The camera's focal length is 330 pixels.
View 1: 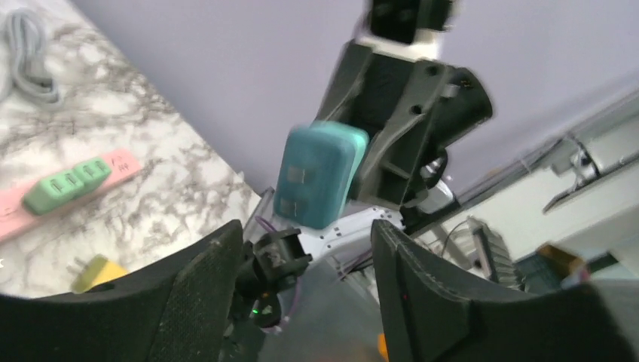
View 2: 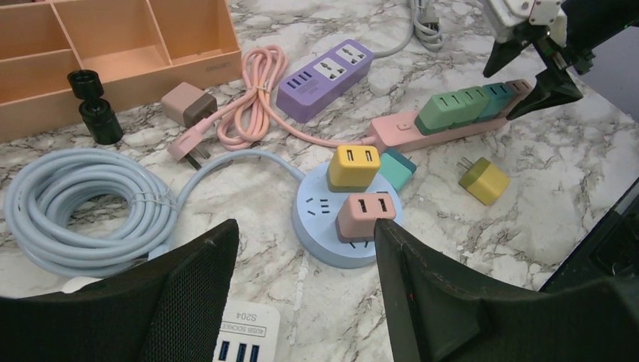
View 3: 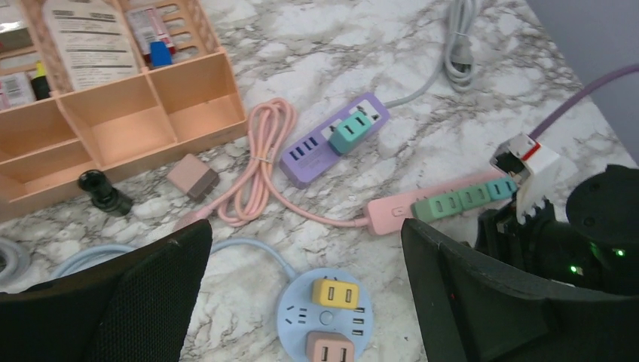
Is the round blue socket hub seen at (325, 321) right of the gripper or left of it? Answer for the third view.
right
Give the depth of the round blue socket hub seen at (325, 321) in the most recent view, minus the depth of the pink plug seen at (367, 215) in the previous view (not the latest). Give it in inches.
3.5 inches
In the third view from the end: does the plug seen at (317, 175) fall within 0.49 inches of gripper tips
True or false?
false
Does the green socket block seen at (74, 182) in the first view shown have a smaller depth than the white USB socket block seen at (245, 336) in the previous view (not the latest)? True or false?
false
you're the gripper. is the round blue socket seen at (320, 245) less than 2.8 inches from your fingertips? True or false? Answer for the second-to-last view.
false
